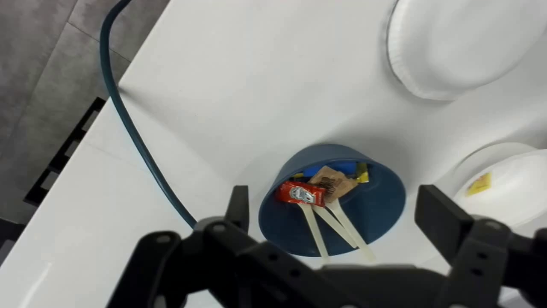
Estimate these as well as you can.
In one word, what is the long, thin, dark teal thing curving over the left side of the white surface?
Cable
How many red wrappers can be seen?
There is one red wrapper.
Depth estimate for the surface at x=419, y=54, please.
293 mm
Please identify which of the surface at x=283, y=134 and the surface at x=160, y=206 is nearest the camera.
the surface at x=283, y=134
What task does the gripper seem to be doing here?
Sorting small items into dishes
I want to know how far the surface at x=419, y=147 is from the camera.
401 mm
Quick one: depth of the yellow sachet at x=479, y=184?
435 mm
